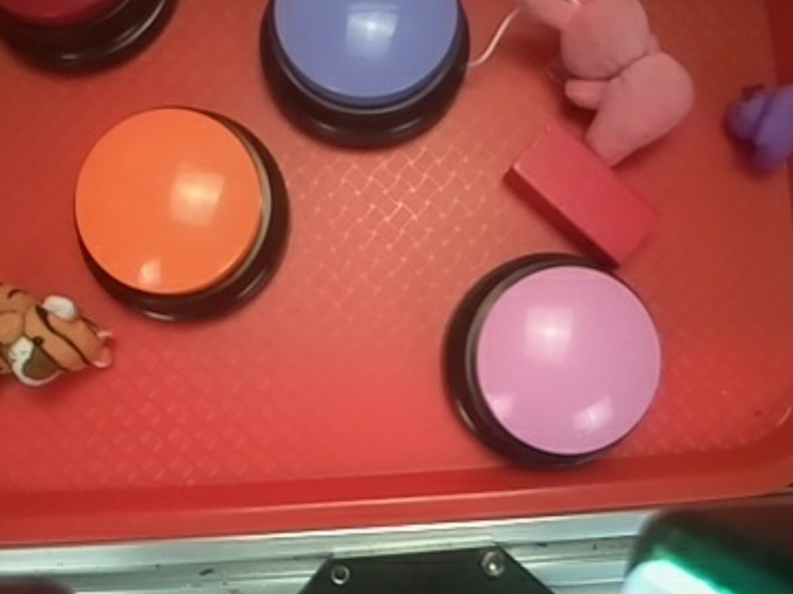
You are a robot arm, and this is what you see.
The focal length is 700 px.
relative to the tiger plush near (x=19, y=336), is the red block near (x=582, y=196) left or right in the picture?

right

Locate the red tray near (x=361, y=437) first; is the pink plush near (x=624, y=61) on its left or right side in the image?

right

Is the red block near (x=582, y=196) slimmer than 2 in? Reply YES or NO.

YES

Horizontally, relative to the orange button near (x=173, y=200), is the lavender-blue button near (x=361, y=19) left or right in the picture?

right

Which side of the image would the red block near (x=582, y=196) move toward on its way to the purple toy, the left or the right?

right

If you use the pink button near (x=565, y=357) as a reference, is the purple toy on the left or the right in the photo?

right

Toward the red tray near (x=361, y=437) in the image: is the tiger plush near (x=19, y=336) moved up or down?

down

